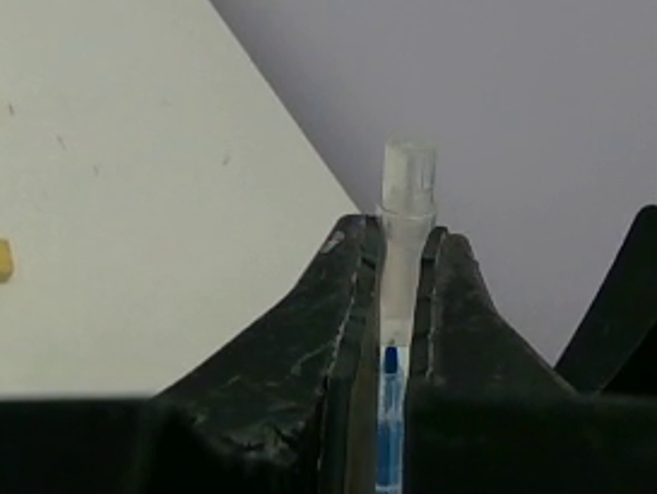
Query: Find the distance between the surface at (586, 61) and the surface at (314, 68).
Result: 0.263 m.
Query: How far is the surface at (586, 61) from me, looking through this camera?
Result: 0.756 m.
Query: camera distance: the surface at (46, 227) less than the surface at (472, 201)?
Result: Yes.
Query: Guess how far the surface at (232, 179) is from the lens.
Result: 0.747 m.
Query: Not the pixel distance, the real one: how far is the surface at (46, 227) from the surface at (232, 179)?
Result: 0.188 m.
